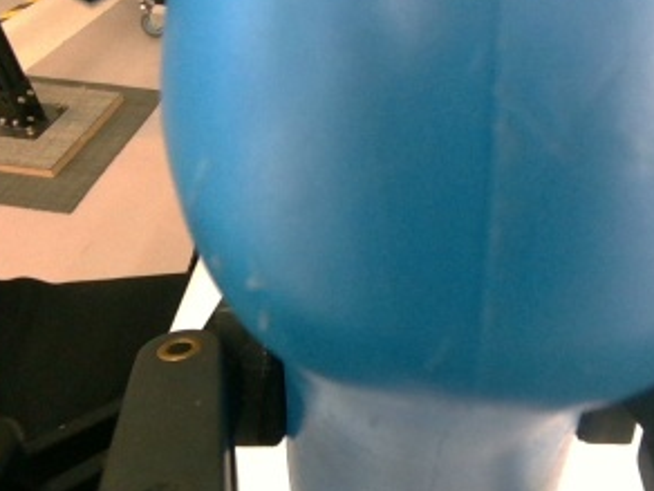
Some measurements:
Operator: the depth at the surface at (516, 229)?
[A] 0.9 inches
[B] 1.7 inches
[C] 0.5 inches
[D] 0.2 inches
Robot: [B] 1.7 inches
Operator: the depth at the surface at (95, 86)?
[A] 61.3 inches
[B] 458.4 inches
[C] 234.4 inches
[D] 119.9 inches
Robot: [A] 61.3 inches
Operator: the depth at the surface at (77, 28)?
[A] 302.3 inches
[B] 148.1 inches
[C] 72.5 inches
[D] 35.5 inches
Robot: [C] 72.5 inches
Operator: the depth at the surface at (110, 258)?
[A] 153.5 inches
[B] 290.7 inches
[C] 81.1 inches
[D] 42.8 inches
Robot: [D] 42.8 inches
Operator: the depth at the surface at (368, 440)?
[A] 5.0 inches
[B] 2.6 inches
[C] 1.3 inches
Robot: [B] 2.6 inches
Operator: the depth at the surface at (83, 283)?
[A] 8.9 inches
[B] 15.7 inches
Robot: [B] 15.7 inches
